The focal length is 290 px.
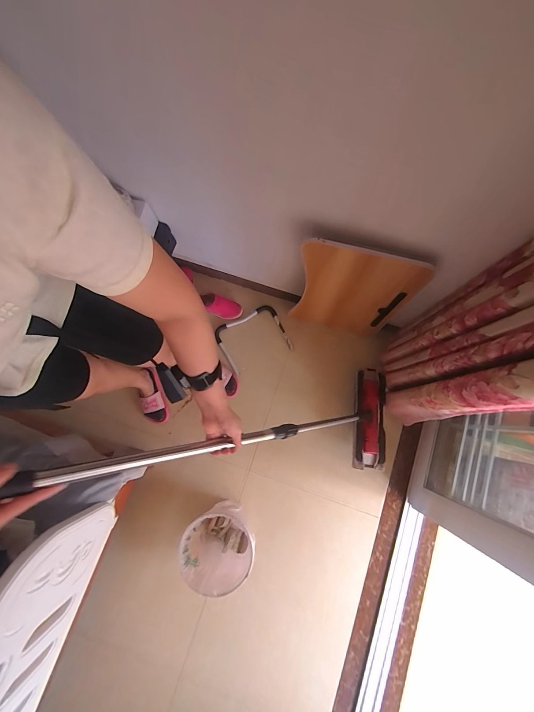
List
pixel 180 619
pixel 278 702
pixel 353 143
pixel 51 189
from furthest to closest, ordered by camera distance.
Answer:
1. pixel 180 619
2. pixel 278 702
3. pixel 353 143
4. pixel 51 189

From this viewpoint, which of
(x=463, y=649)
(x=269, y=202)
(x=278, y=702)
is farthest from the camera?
(x=463, y=649)

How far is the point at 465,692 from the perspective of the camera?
1397mm

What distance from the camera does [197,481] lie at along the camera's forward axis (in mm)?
1280

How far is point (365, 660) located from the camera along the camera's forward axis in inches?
44.10

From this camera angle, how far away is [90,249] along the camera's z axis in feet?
0.810

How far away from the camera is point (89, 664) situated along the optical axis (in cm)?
118.6

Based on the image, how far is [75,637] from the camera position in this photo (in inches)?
48.85

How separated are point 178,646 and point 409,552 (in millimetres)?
1075

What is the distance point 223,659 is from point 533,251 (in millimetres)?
1806

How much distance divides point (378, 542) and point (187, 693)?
0.972 metres

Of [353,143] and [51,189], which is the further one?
[353,143]

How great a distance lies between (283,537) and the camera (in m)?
1.251

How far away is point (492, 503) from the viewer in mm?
1015

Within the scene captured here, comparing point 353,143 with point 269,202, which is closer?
point 353,143

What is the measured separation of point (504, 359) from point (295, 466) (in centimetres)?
91.4

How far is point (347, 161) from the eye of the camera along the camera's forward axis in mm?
791

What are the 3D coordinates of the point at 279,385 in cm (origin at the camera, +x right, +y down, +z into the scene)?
(5.7, 13.9, 136.8)

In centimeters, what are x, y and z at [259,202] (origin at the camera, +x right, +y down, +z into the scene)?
(-2.5, -52.5, 100.2)

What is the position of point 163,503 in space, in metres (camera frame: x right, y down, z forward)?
(-0.447, 0.639, 1.267)

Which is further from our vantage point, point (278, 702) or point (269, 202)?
point (278, 702)

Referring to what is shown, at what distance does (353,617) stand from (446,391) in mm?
1000

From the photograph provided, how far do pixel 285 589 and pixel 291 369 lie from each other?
0.901 m
